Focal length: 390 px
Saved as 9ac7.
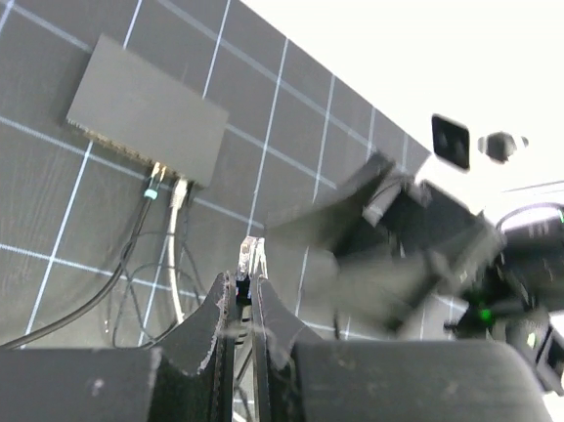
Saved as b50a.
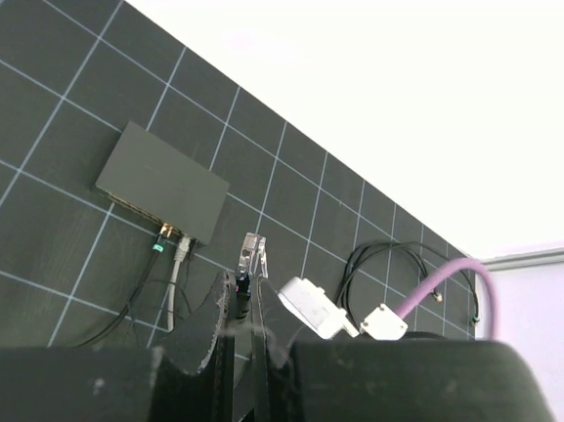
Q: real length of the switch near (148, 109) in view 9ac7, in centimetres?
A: 15.4
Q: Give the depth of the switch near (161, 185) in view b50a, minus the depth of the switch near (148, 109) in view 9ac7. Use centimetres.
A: 8.7
